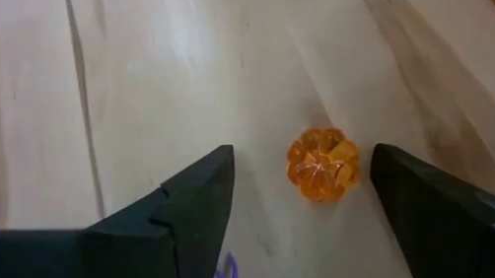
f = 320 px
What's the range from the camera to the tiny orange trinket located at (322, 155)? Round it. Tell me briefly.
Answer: It's 10 cm away.
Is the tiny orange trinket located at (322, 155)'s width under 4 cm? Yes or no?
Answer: yes
